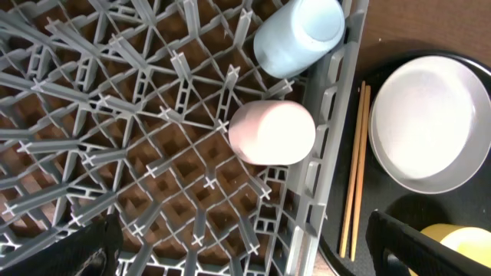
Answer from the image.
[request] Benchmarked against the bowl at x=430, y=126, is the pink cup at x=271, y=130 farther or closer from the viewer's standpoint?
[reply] closer
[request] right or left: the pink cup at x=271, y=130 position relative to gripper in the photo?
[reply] right
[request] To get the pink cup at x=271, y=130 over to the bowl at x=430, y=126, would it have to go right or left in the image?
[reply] right
